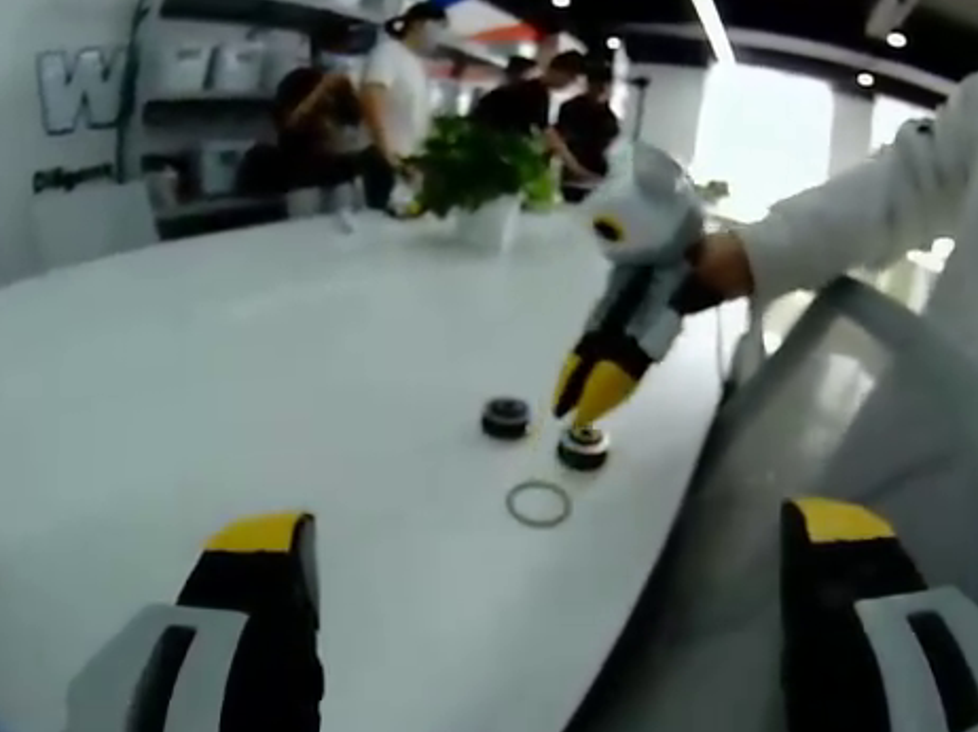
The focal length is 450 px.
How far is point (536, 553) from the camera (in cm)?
25.1
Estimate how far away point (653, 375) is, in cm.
50.7
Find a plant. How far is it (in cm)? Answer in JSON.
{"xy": [471, 166], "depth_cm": 93.0}
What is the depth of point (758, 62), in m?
4.459
